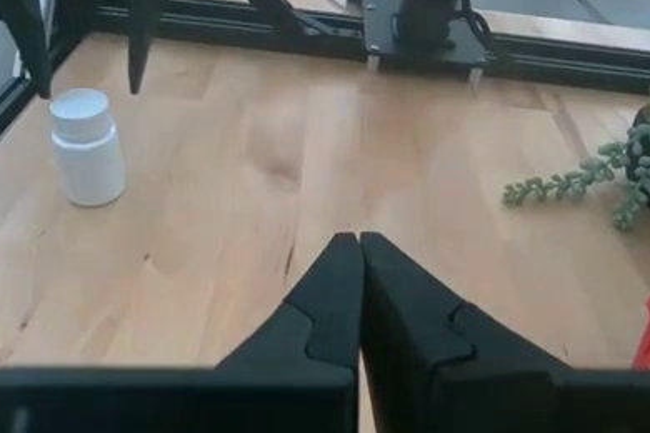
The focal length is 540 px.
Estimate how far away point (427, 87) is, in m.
0.54
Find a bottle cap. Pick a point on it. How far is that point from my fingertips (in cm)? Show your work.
Where the fingertips would meet: at (358, 267), depth: about 10.9 cm
Bottle cap: at (82, 119), depth: about 32.4 cm
Forward = object depth - fingertip depth = 32.4 - 10.9 = 21.5 cm
Right of the fingertips: about -14.4 cm
Down from the fingertips: about -5.2 cm
Straight-line distance = sqrt(forward^2 + right^2 + down^2) = sqrt(21.5^2 + (-14.4)^2 + (-5.2)^2) = 26.4 cm
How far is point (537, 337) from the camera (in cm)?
31.7
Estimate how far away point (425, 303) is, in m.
0.07
